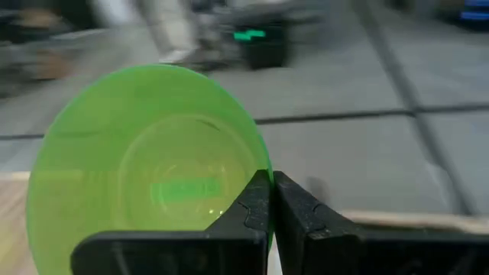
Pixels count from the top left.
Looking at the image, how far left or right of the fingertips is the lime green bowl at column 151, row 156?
Left by 7.1 centimetres.
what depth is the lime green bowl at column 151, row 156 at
Around 15.6 centimetres.
